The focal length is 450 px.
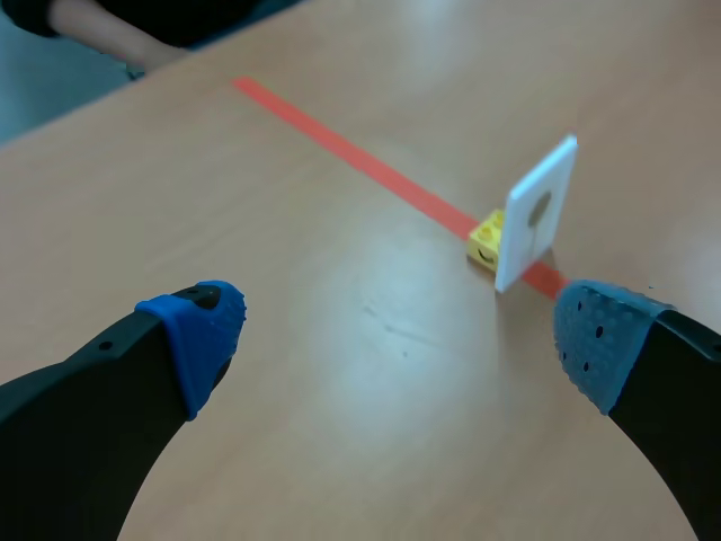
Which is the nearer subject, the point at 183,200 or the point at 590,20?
the point at 183,200

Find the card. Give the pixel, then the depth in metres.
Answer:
(537, 213), 0.250 metres

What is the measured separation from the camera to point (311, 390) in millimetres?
251

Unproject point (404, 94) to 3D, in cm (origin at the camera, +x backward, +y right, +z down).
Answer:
(-41.5, 3.8, -17.5)

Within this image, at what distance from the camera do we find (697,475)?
79mm

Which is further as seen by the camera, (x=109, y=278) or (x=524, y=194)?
(x=109, y=278)

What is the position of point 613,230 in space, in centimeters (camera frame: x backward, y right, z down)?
(-29.7, 16.9, -3.4)

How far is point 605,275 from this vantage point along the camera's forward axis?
277mm

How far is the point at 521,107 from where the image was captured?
38.6 centimetres

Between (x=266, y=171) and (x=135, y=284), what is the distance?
135 millimetres

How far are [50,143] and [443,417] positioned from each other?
44.5 cm

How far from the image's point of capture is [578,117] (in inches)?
14.56

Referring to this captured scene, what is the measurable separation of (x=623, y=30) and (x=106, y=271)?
20.81 inches

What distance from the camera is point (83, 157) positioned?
40.5 cm

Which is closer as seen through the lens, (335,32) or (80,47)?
(335,32)

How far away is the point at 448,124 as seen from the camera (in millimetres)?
381

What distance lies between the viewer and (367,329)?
10.67 inches

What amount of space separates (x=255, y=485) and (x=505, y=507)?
123 mm
